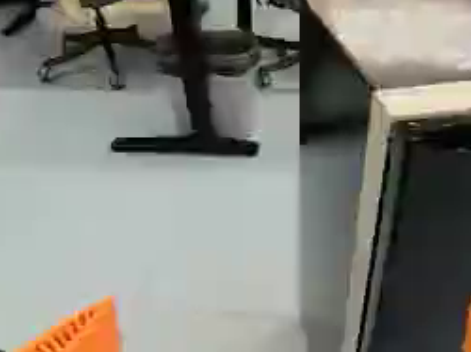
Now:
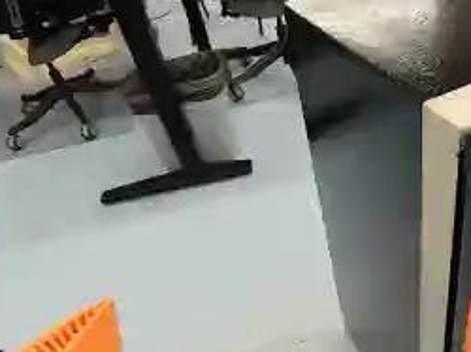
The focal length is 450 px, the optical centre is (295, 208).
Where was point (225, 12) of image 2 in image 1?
[271, 1]
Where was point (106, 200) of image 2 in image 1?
[116, 148]
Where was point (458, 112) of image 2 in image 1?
[395, 103]
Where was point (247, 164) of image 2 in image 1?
[254, 146]
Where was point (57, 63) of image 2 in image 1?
[104, 10]
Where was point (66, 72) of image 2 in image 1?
[112, 22]
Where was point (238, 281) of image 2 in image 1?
[214, 248]
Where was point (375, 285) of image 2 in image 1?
[325, 267]
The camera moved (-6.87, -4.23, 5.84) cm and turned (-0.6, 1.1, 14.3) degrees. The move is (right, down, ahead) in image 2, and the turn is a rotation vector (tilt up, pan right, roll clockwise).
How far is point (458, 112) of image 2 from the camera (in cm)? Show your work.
Same point in image 1: (395, 103)
Lens distortion: small
Corrected for the turn = (395, 103) rotated by (0.6, -1.1, -14.3) degrees = (357, 78)
Disparity in x = 357 − 458 = -101 px
Pixels from centre = 357 − 295 = 62 px
Depth = (focal length × move right − pixels from centre × move ahead) / disparity = (450 × (-6.87) − 62 × 5.84) / (-101) = (-3091.5 − 362.08) / (-101) = -3453.58 / (-101) = 34.2 cm
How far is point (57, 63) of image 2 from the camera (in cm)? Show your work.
Same point in image 1: (104, 10)
Lens distortion: small
Corrected for the turn = (104, 10) rotated by (0.6, -1.1, -14.3) degrees = (49, 58)
Disparity in x = 49 − 57 = -8 px, too small to triangulate
Depth ≈ 243.2 cm
